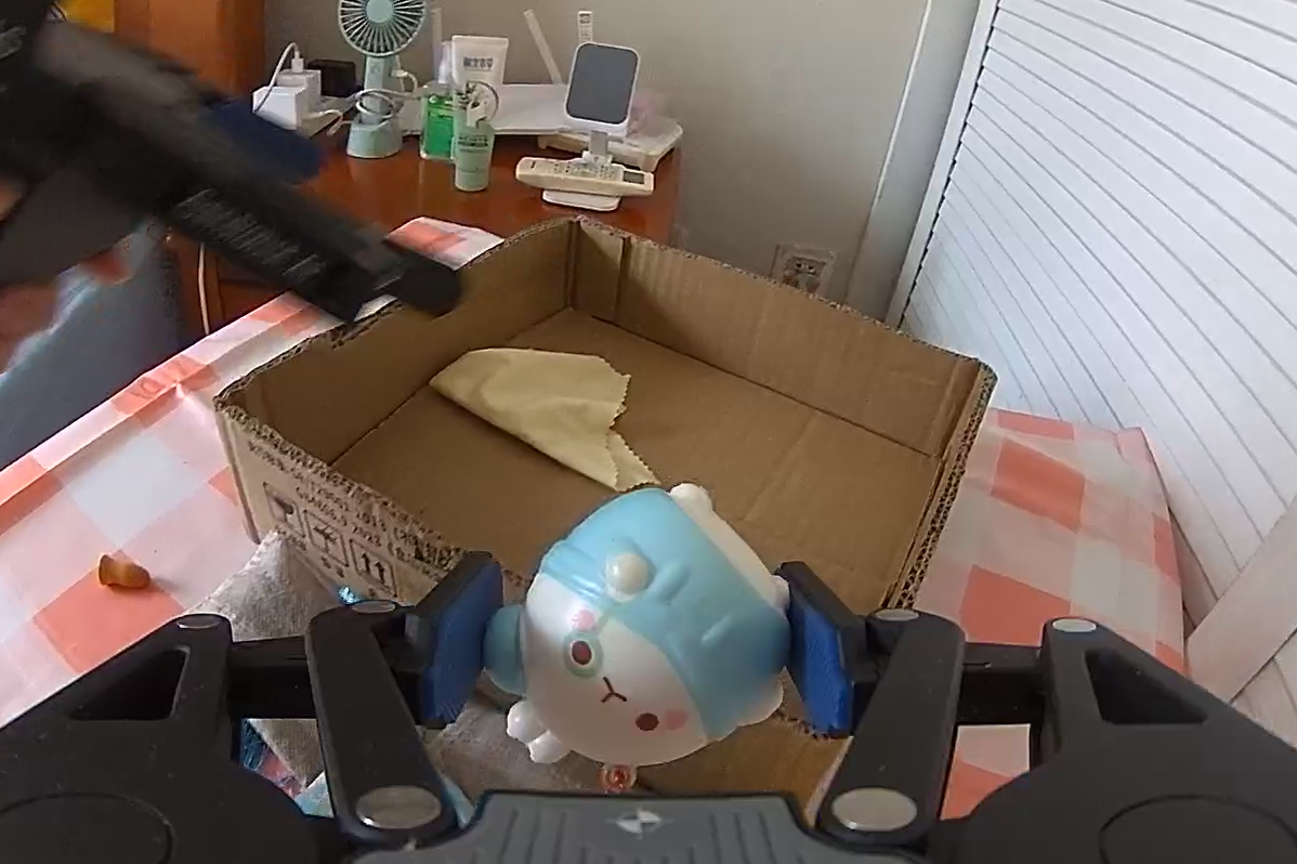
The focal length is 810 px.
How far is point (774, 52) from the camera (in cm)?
92.0
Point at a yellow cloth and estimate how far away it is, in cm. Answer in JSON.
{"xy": [560, 404], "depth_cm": 37.3}
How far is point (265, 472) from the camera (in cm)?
27.2
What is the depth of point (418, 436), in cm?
36.0
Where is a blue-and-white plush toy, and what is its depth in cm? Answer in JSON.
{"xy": [644, 644], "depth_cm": 11.4}
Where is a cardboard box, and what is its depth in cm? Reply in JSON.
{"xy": [825, 429], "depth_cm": 41.3}
